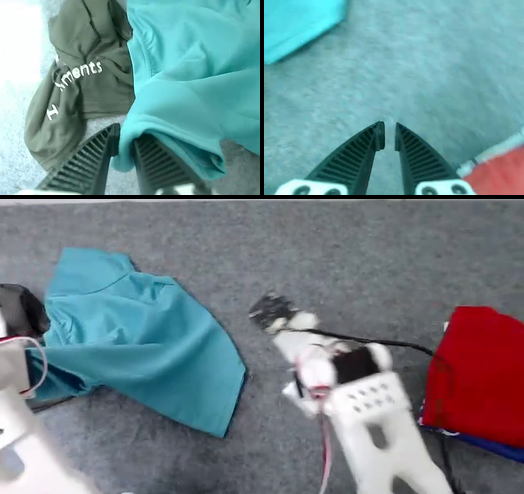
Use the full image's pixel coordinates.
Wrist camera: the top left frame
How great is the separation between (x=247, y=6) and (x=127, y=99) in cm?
19.8

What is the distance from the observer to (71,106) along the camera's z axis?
0.964 feet

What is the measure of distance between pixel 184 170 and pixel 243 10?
0.25 m

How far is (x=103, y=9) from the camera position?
297 millimetres

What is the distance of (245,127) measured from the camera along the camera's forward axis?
20.4 cm

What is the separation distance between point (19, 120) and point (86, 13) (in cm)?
20.8

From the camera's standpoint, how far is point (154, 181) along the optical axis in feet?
0.28

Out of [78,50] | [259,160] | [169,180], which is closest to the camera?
[169,180]

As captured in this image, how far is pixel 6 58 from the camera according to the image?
0.38 m

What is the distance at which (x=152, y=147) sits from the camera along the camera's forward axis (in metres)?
0.11

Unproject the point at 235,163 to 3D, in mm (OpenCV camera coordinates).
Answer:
(136, 85, 264)

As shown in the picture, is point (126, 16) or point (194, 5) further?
point (126, 16)

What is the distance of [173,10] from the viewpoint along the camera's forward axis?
0.937 feet

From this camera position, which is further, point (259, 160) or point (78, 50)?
point (78, 50)

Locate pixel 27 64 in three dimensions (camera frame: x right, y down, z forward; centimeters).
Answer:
(-17.9, -5.7, 36.3)

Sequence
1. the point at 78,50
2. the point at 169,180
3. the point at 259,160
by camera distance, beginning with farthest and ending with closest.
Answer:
the point at 78,50 → the point at 259,160 → the point at 169,180

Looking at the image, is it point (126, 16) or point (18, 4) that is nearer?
point (126, 16)

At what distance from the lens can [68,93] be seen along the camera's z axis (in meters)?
0.29

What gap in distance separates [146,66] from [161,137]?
0.17m

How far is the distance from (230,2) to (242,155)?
0.20 m

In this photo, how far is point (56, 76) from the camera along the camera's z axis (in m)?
0.32

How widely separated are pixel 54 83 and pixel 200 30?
0.22 metres

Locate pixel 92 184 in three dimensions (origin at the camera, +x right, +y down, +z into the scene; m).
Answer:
(-0.015, 0.035, 0.084)
